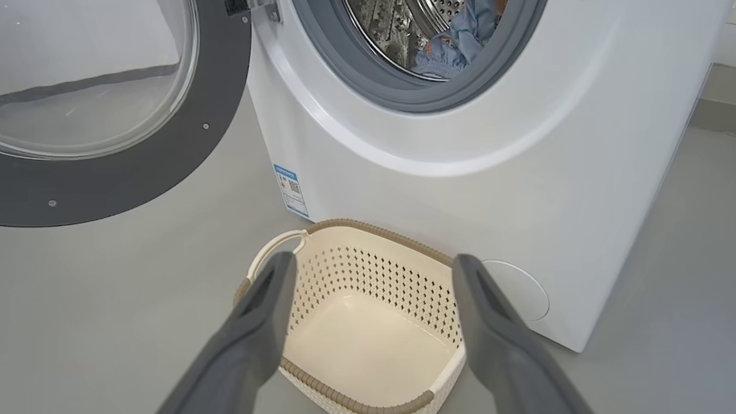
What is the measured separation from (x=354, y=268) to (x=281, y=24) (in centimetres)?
36.4

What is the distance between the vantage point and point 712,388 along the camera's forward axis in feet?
1.51

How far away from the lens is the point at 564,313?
47.9 cm

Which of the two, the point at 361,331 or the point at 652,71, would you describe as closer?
the point at 652,71

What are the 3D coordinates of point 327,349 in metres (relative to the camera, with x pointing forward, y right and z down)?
(0.558, -0.058, 0.201)

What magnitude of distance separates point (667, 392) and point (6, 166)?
77.0cm

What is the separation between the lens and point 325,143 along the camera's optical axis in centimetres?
58.3

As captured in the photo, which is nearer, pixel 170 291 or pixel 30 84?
pixel 30 84

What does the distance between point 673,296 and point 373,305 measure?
0.43 metres

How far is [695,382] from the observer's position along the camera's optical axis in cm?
46.9

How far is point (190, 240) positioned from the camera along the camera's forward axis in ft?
2.54

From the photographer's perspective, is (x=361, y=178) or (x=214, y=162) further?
(x=214, y=162)

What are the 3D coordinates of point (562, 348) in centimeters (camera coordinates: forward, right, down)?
(51.8, 25.3, 18.5)

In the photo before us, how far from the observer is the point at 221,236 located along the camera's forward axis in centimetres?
77.6

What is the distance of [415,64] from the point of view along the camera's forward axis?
0.57 meters

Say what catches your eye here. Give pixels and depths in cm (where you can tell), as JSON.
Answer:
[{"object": "grey rubber ring", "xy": [329, 31]}, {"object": "washing machine door", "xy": [47, 187], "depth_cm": 41.1}, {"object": "bulging glass", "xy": [24, 32]}]

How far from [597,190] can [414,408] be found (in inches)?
10.12

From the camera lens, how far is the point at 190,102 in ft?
1.55
